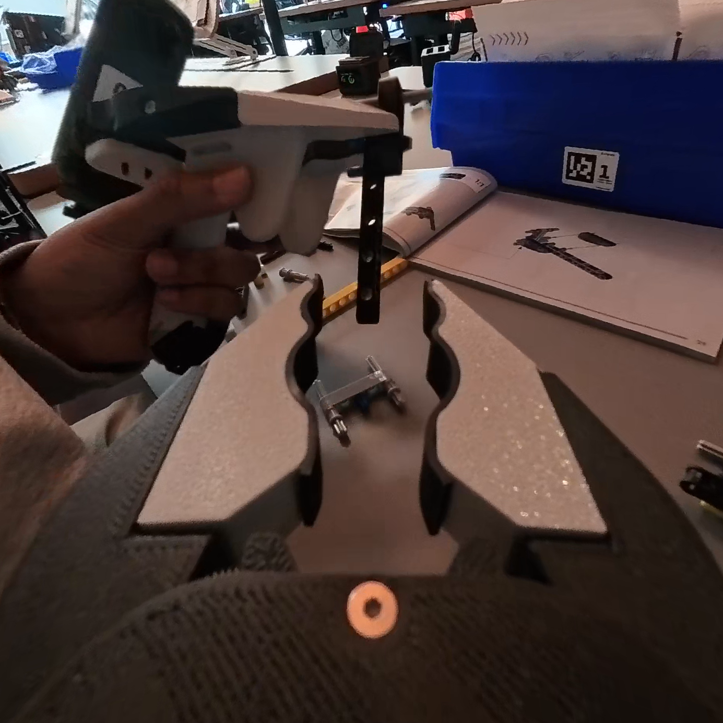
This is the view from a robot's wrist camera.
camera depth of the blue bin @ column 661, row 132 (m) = 0.25
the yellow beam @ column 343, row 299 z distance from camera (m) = 0.28
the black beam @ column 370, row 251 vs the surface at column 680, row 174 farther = surface at column 680, row 174
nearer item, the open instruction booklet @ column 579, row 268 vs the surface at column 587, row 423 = surface at column 587, row 423
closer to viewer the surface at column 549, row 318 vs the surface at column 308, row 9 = surface at column 549, row 318
